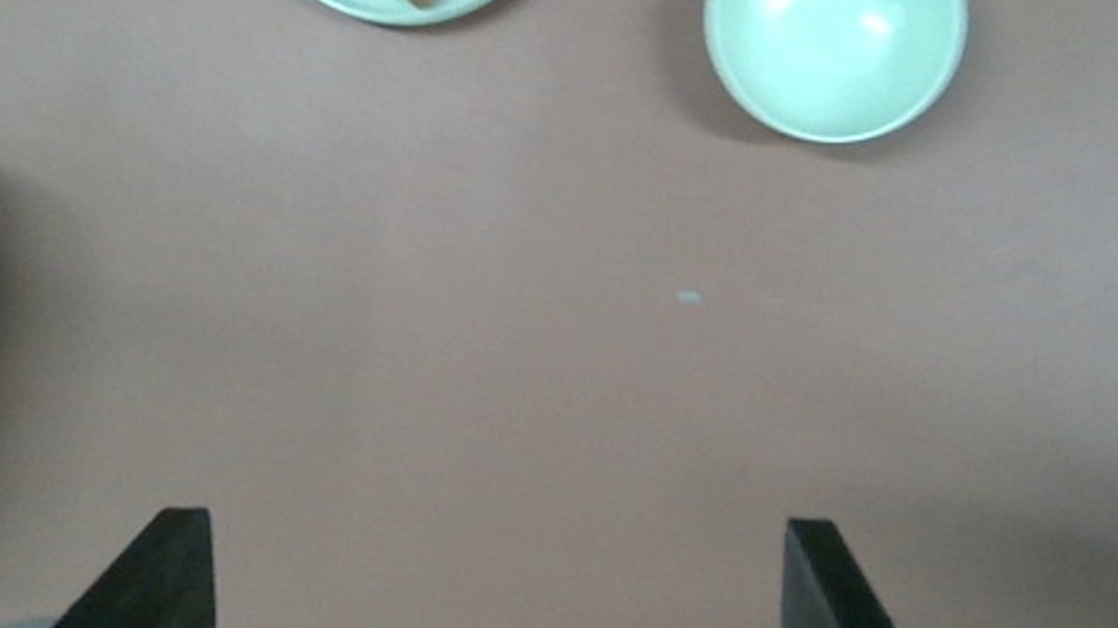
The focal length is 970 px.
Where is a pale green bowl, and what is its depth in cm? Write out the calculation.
Location: (834, 16)
Opposite edges: (706, 18), (966, 18)
Size in the image = 966 − 706 = 260 px
Actual size ≈ 13.9 cm
Distance from the camera = focal length × actual size / size in the image = 970 × 13.9 / 260 = 51.9 cm
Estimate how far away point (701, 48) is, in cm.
58.3
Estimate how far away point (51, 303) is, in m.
0.619
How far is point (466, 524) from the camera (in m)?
0.592
